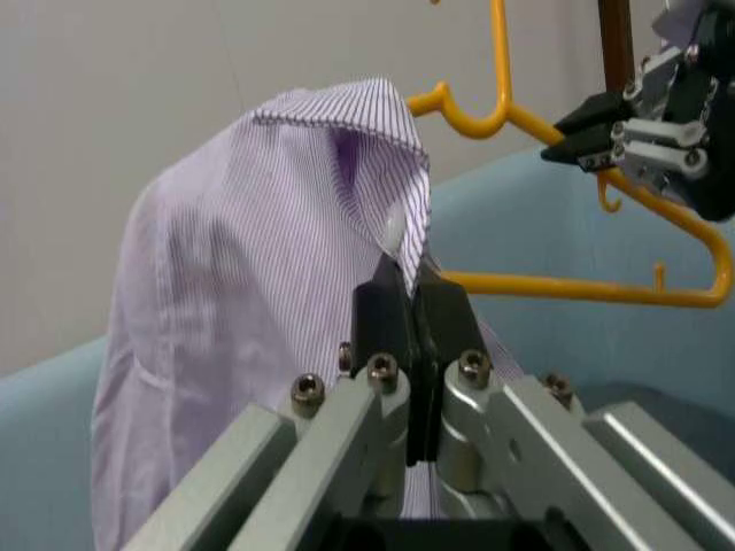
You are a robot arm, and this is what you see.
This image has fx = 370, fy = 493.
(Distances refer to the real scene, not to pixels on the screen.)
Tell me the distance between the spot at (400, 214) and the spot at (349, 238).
1.2 inches
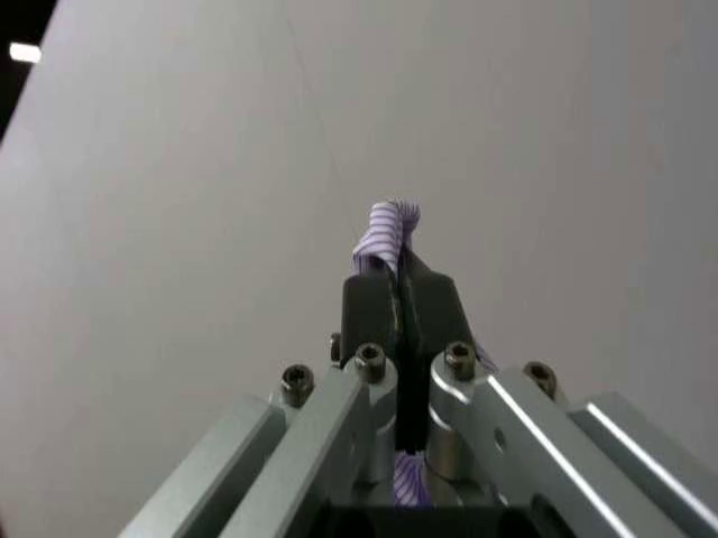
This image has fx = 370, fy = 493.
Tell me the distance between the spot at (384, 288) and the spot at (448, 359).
1.4 inches
